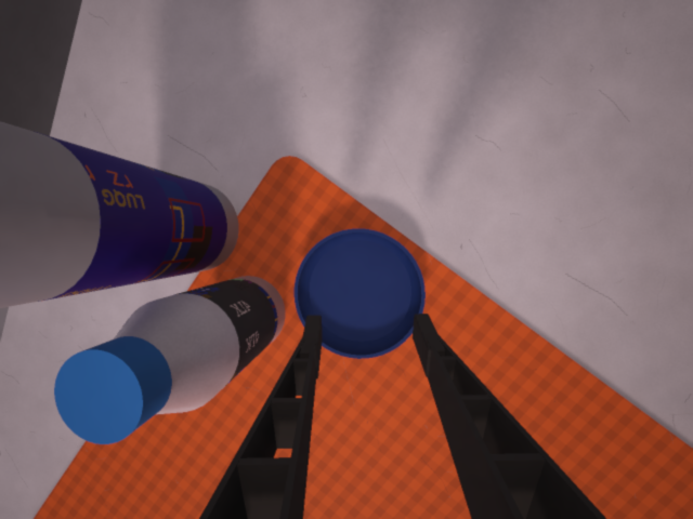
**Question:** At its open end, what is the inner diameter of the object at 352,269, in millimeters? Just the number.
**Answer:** 72

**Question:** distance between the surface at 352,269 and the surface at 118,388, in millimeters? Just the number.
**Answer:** 124

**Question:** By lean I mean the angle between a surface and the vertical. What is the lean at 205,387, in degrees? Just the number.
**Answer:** 27

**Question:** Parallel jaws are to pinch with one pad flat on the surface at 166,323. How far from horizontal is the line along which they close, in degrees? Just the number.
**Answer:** 27

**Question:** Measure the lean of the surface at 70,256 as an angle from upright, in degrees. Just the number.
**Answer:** 0

